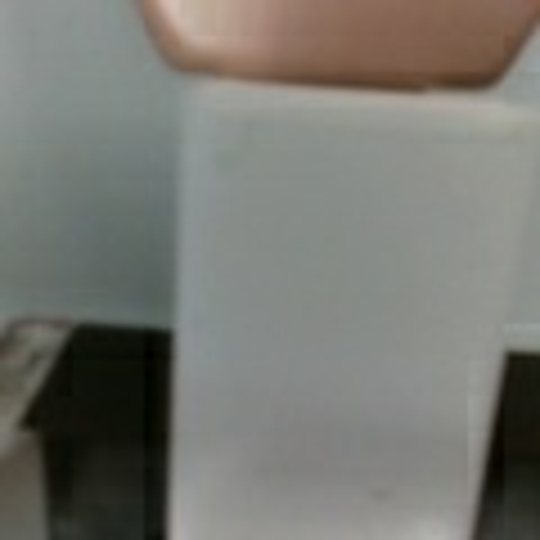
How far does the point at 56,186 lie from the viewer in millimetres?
148

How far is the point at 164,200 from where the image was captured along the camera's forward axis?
15.0cm

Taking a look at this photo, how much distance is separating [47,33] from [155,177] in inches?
1.34

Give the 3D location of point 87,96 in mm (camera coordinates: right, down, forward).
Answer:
(-42, -40, 141)

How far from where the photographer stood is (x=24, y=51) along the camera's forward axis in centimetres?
13.8

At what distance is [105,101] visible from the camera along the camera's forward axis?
14.2 cm

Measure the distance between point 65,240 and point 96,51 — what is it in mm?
41

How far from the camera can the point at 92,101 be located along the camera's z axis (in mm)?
142

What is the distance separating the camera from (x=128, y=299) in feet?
0.521

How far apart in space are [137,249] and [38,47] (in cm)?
4.5

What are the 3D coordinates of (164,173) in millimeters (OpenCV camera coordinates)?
(-28, -26, 148)

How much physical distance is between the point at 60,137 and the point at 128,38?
0.025 meters

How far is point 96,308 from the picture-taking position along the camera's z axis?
0.159 m

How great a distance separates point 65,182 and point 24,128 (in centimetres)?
1.3

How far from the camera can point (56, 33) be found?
13.7 cm

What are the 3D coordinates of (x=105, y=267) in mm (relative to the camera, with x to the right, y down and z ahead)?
(-42, -5, 156)

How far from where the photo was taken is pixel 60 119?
0.143 metres
